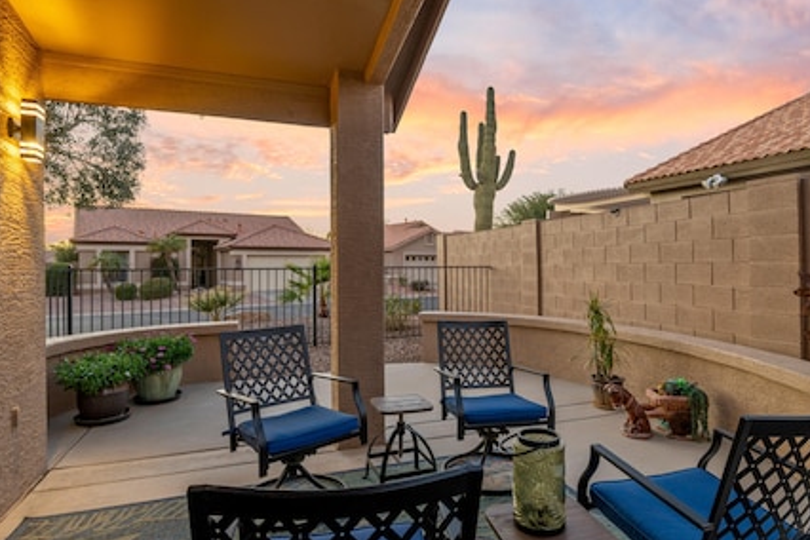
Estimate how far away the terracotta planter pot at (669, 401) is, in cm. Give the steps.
Opposite edges: (644, 401), (691, 407)
Physical size ≈ 36.9 cm
Apparent size = √((691 - 644)² + (407 - 401)²) = 47 px
Focal length ≈ 480 px
Distance from the camera = focal length × physical size / apparent size = 480 × 36.9 / 47 = 376.9 cm
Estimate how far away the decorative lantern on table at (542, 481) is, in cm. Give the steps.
Opposite edges: (539, 427), (538, 535)
Physical size ≈ 32.5 cm
Apparent size = √((539 - 538)² + (535 - 427)²) = 108 px
Distance from the camera = focal length × physical size / apparent size = 480 × 32.5 / 108 = 144.4 cm
